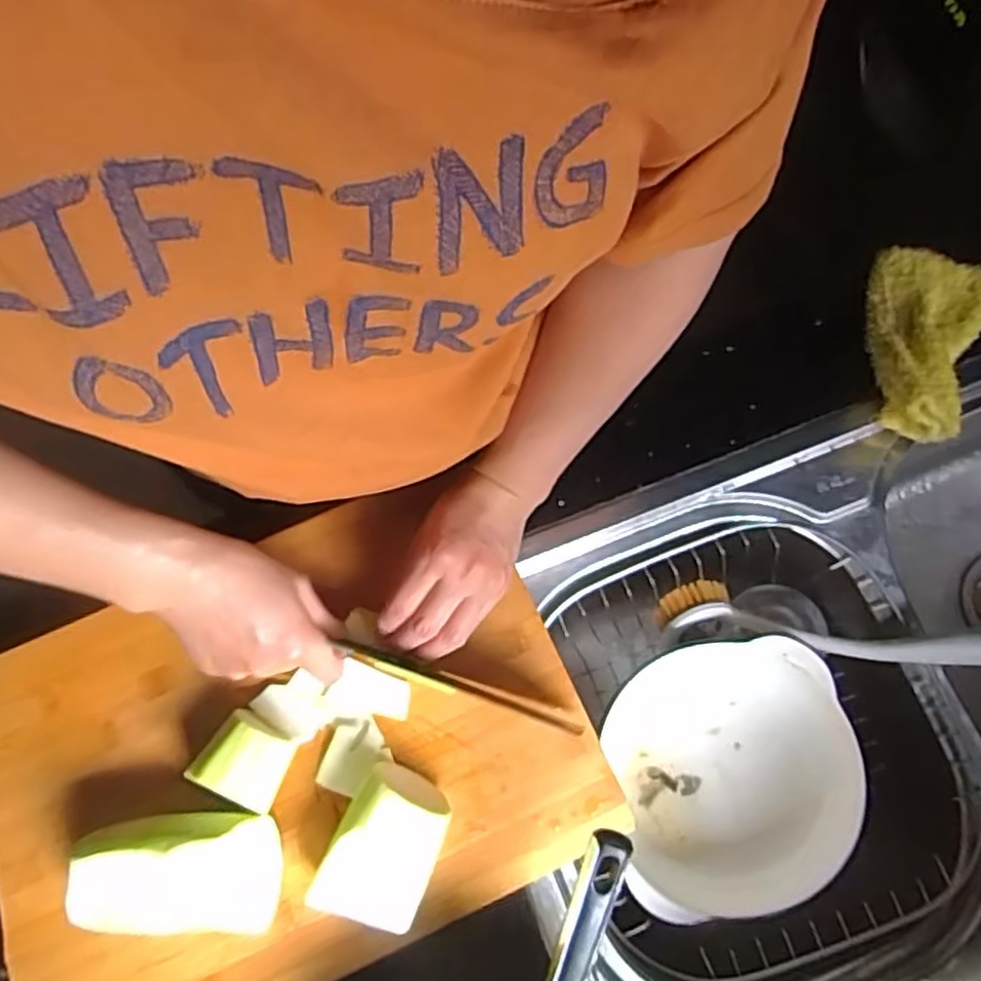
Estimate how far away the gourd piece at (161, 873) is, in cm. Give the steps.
Edges: (67, 876), (283, 872)
Real span ≈ 13.3 cm
Apparent span = sqrt((283 - 67)^2 + (876 - 872)^2) = 216 px
Focal length ≈ 750 px
Depth = focal length * real span / apparent span = 750 * 13.3 / 216 = 46.2 cm
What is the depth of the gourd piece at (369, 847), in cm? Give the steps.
Edges: (416, 772), (348, 920)
Real span ≈ 10.0 cm
Apparent span = sqrt((416 - 348)^2 + (920 - 772)^2) = 163 px
Depth = focal length * real span / apparent span = 750 * 10.0 / 163 = 46.0 cm
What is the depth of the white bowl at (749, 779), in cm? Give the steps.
Edges: (732, 641), (732, 920)
Real span ≈ 22.6 cm
Apparent span = 920 - 641 = 279 px
Depth = focal length * real span / apparent span = 750 * 22.6 / 279 = 60.8 cm
